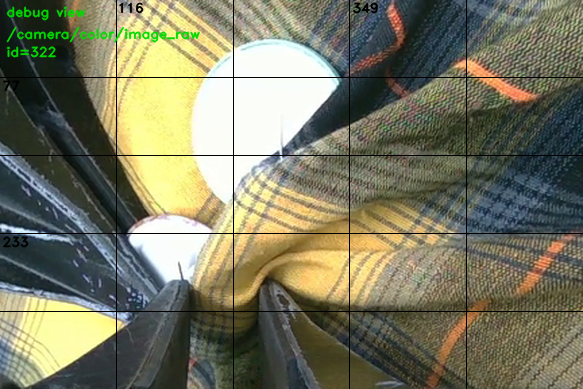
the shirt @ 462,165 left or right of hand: right
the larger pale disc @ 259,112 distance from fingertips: 50 millimetres
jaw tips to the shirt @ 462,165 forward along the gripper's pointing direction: 18 millimetres
